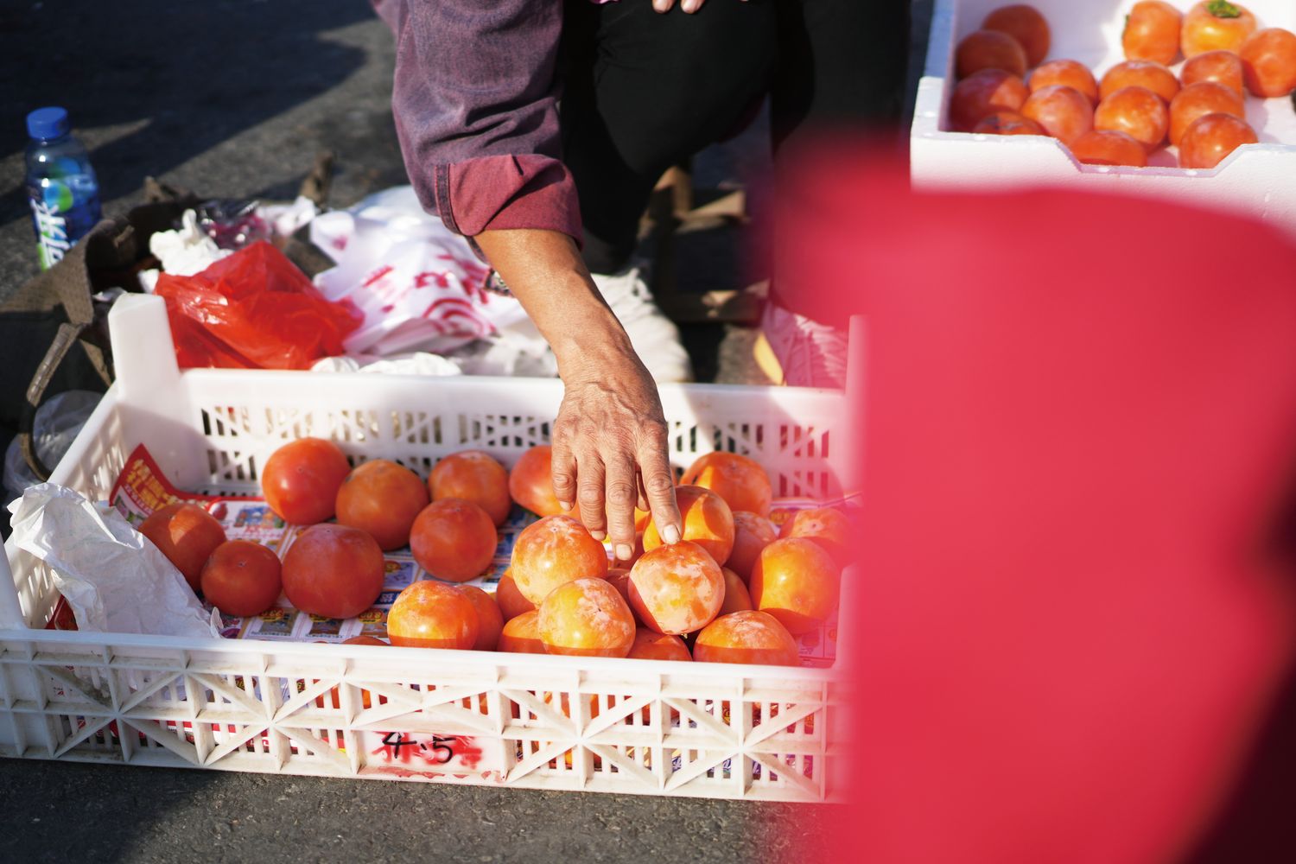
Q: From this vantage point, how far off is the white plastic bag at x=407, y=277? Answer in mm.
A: 2227 mm
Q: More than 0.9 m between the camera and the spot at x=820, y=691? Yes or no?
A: Yes
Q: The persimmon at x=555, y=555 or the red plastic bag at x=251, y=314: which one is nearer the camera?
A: The persimmon
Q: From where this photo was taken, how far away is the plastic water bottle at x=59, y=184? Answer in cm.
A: 230.7 cm
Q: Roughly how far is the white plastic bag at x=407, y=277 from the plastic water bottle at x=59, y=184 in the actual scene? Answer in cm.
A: 43.0 cm
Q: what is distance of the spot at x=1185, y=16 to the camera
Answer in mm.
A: 2309 mm
